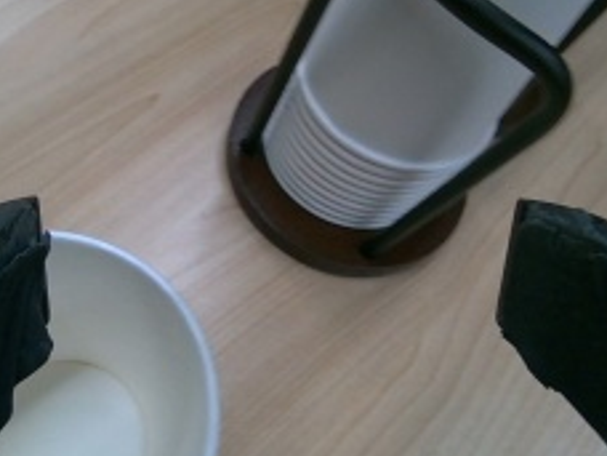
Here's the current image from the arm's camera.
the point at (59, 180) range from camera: 8.8 inches
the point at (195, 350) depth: 4.9 inches
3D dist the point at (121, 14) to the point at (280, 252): 5.5 inches
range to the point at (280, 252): 9.4 inches
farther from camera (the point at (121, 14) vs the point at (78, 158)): The point at (121, 14)
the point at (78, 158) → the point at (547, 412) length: 8.4 inches
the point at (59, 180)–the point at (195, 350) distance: 5.2 inches
